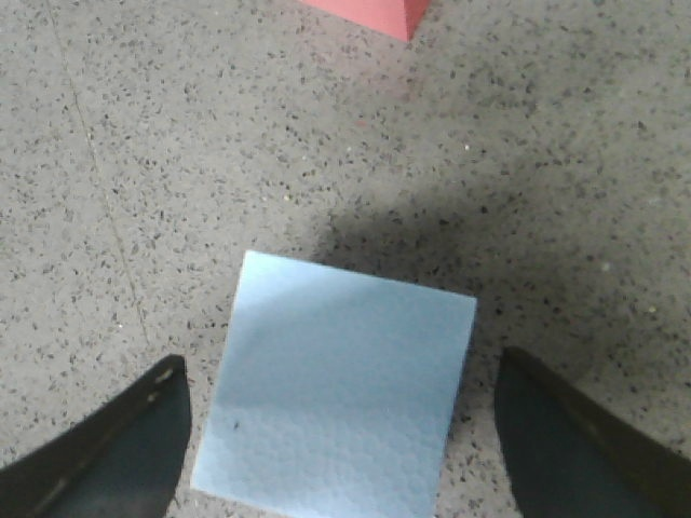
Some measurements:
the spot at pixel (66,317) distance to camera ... 210 millimeters.
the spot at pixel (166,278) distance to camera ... 205 millimeters.
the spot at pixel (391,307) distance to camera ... 129 millimeters.
